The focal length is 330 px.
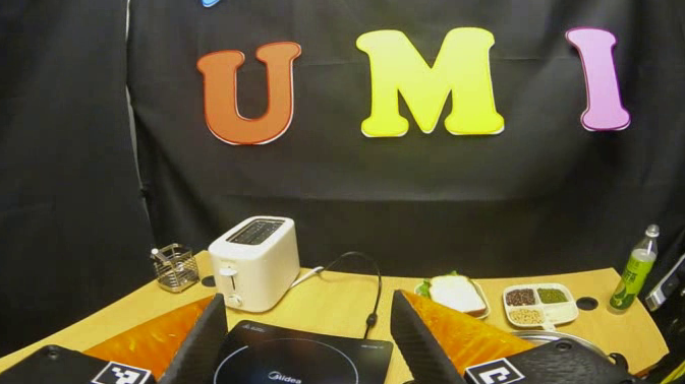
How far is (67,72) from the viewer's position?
0.621m

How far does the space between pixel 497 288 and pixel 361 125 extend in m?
0.549

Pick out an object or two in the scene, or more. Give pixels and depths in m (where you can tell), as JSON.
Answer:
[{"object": "dark cable", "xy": [372, 320]}, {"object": "wire utensil holder", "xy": [174, 266]}, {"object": "white toaster", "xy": [252, 261], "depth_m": 0.573}]

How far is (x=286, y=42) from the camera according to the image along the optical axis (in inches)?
29.63

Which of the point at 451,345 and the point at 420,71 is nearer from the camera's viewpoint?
the point at 451,345

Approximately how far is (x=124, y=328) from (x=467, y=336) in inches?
26.22

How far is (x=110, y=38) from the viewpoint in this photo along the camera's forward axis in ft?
2.326

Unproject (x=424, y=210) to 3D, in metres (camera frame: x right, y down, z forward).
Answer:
(0.208, 0.056, 0.803)

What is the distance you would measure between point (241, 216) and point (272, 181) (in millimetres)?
162

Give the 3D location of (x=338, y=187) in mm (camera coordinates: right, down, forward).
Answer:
(-10, -13, 833)

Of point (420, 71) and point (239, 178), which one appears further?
point (239, 178)

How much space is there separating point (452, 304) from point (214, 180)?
0.727 metres

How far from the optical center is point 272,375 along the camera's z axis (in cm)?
40.0

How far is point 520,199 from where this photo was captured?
74.6cm

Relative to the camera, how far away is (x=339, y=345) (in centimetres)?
47.1

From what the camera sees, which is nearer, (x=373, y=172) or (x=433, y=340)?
(x=433, y=340)

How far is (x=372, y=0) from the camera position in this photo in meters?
0.685

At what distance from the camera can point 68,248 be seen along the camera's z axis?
694 millimetres
